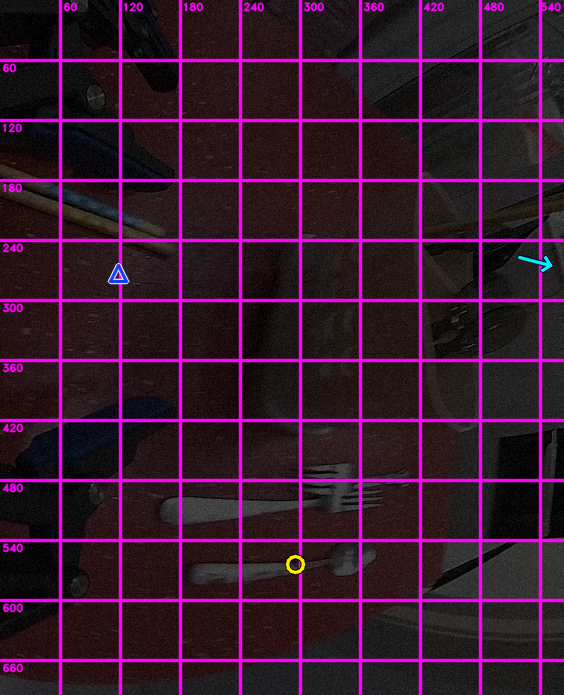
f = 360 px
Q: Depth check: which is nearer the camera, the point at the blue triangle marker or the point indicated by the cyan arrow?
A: the point at the blue triangle marker
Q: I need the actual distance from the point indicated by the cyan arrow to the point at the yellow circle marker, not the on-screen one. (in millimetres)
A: 2165 mm
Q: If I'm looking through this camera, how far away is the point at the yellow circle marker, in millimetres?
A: 233 mm
